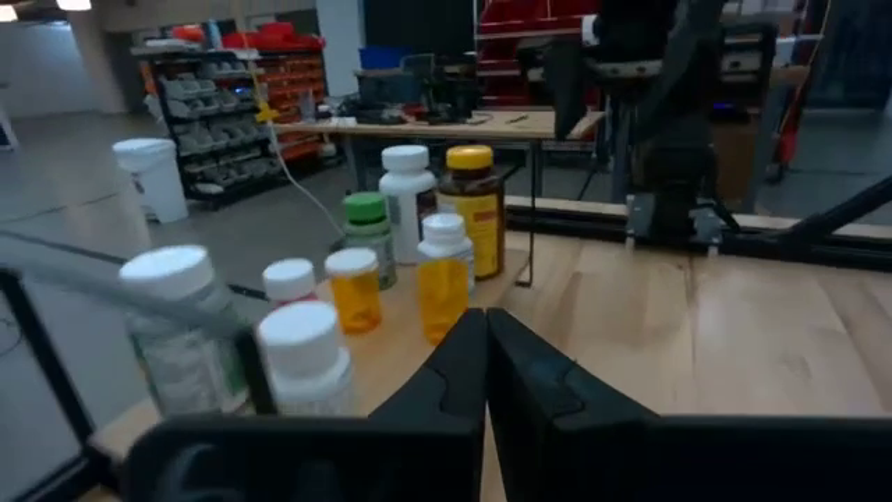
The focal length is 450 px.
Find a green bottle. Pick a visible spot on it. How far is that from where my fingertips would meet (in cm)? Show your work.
Where the fingertips would meet: at (490, 334), depth ≈ 11.0 cm
Green bottle: at (367, 229), depth ≈ 45.0 cm
Ahead = object depth - fingertip depth = 45.0 - 11.0 = 34.0 cm
Right of the fingertips ≈ -9.2 cm
Down from the fingertips ≈ -4.5 cm
Straight-line distance = √(ahead² + right² + down²) = √(34.0² + (-9.2)² + (-4.5)²) = 35.5 cm
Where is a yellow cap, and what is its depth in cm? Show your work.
Location: (471, 155)
Edges: (446, 157), (492, 157)
Size in pixels = 492 - 446 = 46 px
Real size ≈ 4.6 cm
Distance from the camera = focal length · real size / size in pixels = 450 · 4.6 / 46 = 45.0 cm
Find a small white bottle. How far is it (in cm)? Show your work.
Location: (407, 183)
Edges: (405, 145), (412, 263)
Size in pixels = √((412 - 405)² + (263 - 145)²) = 118 px
Real size ≈ 13.4 cm
Distance from the camera = focal length · real size / size in pixels = 450 · 13.4 / 118 = 51.1 cm
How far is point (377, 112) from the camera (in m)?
2.689
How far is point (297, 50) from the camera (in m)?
4.349
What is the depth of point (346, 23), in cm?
458.4
